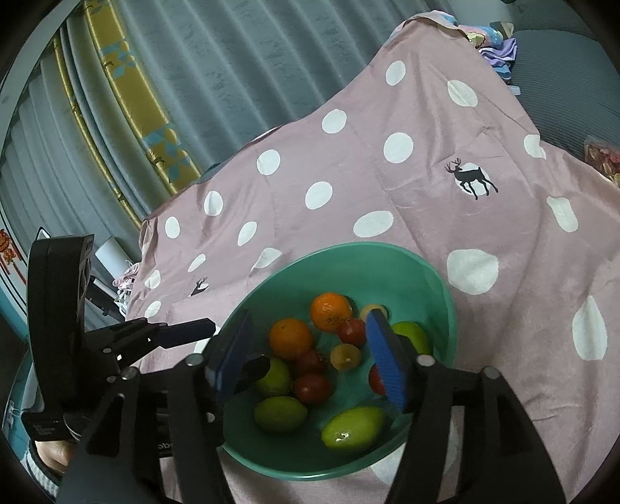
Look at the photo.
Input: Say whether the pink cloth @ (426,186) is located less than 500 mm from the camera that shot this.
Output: yes
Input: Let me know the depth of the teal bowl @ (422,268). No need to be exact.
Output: approx. 162 mm
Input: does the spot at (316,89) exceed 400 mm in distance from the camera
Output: yes
